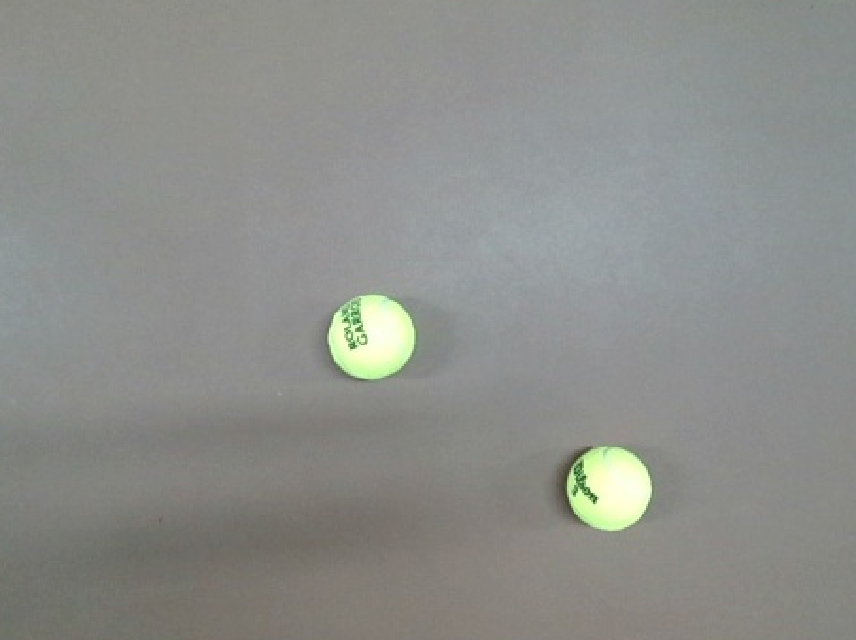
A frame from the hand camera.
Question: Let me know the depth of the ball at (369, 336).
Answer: 55.7 cm

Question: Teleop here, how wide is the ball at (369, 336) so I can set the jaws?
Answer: 6.6 cm

